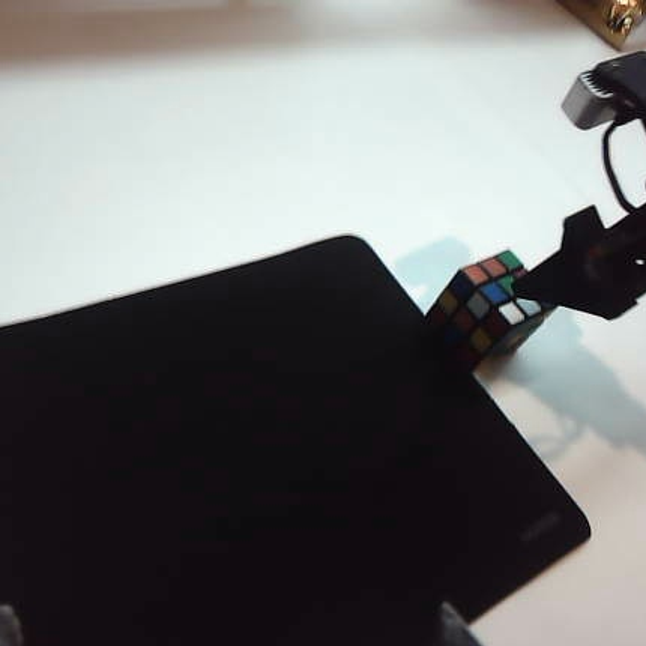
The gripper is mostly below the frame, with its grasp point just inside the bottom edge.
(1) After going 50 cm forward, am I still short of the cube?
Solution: no
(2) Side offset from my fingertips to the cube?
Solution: right by 14.0 cm
